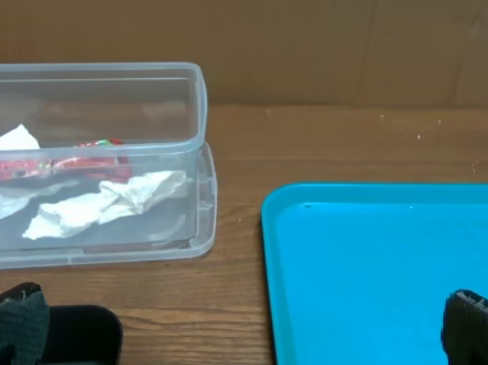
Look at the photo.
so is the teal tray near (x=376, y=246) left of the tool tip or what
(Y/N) N.
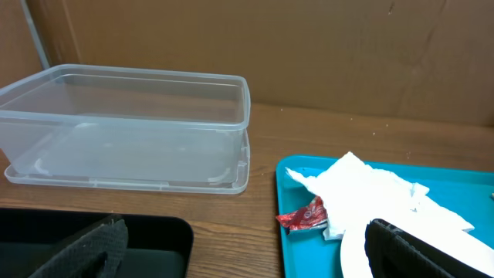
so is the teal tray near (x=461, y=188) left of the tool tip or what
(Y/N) N.
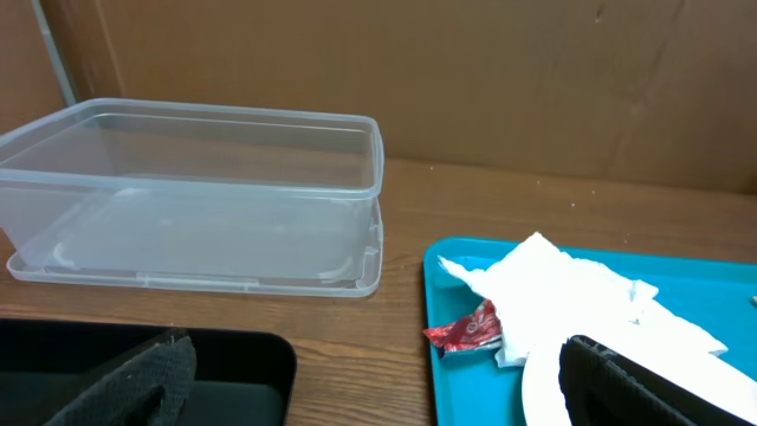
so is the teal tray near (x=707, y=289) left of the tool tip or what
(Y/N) N.
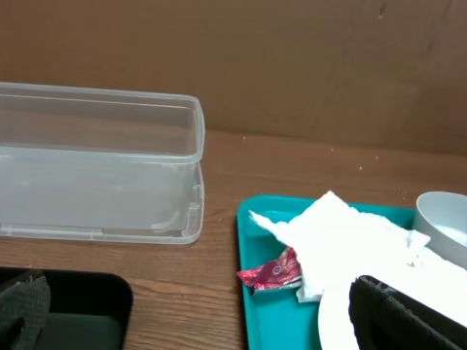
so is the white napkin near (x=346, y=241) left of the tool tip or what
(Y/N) N.
